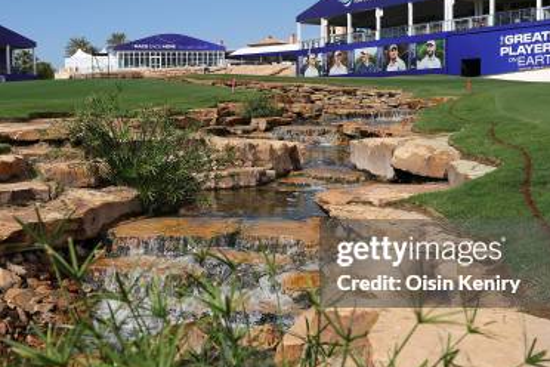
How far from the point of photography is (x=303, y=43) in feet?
178

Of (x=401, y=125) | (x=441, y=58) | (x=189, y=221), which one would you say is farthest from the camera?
(x=441, y=58)

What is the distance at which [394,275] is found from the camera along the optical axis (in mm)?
4739

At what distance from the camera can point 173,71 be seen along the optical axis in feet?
171

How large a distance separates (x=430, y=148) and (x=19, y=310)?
6.60 metres

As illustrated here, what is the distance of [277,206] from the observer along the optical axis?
385 inches

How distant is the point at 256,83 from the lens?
2841cm

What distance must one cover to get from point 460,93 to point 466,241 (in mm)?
19083

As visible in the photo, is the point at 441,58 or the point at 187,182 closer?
the point at 187,182

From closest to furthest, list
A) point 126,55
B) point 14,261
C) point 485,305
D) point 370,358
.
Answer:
point 370,358 < point 485,305 < point 14,261 < point 126,55

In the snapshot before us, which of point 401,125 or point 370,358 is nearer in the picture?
point 370,358

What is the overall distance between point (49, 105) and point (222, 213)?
7767 millimetres

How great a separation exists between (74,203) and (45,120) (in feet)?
21.7

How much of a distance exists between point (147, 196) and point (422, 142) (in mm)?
4621

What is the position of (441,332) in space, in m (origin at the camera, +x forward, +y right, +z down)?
(4.19, 1.01, 0.91)

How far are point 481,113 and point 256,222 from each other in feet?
26.1

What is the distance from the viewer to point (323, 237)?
6.43 meters

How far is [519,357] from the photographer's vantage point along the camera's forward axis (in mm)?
3834

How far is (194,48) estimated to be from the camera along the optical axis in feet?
222

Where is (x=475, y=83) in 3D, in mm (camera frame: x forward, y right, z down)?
(30372, 8941, -4476)

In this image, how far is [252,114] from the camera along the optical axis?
1827 centimetres

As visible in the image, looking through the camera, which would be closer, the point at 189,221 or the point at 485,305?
the point at 485,305

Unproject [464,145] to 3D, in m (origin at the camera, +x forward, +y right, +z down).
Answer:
(10.34, 2.88, -0.58)
